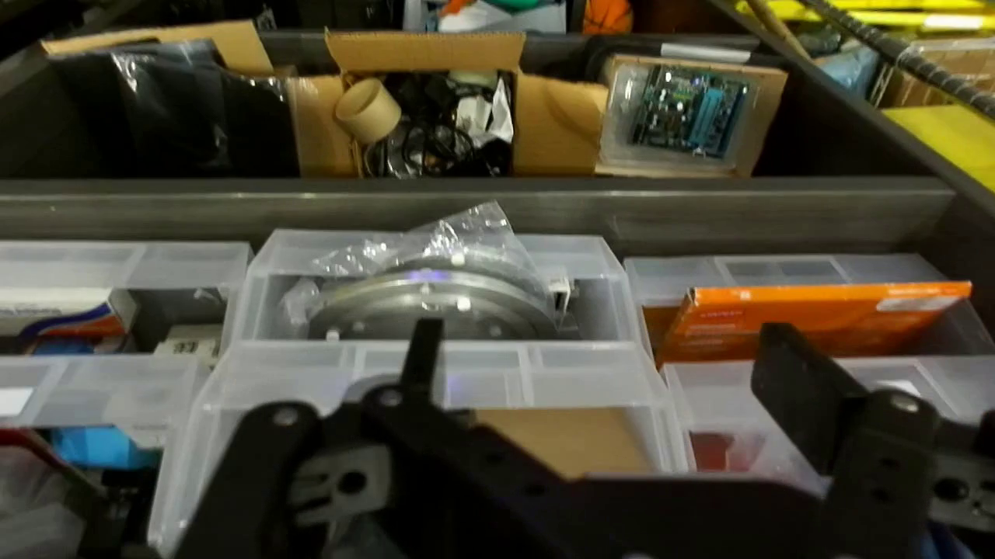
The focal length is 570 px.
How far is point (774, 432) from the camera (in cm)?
32.4
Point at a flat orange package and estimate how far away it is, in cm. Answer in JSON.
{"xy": [846, 309], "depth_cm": 45.0}
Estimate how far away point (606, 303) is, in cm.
43.6
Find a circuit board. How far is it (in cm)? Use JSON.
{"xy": [692, 109], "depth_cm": 69.8}
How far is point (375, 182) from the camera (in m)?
0.466
